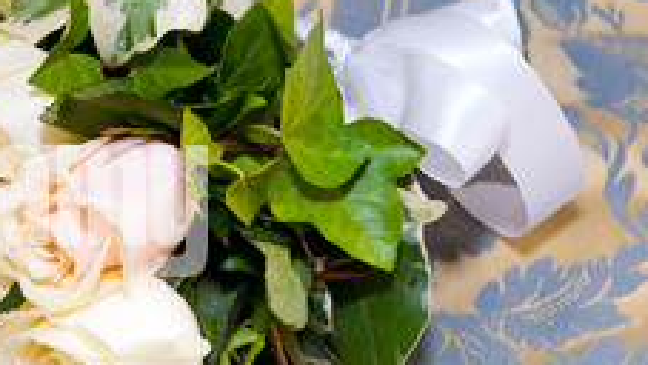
more remote of the green ivy leaf at 383,329 and the spot at 626,146: The spot at 626,146
the rose cluster at 1,240 depth value: 57 centimeters
spatial distance the rose cluster at 1,240 to the bridal bouquet at 118,203: 4 centimeters
distance between the white ribbon bow at 466,109 and the green ivy leaf at 383,329: 8 centimeters
real distance the spot at 84,229 to the spot at 626,146: 25 centimeters
camera range to the white ribbon bow at 466,109: 65 centimeters
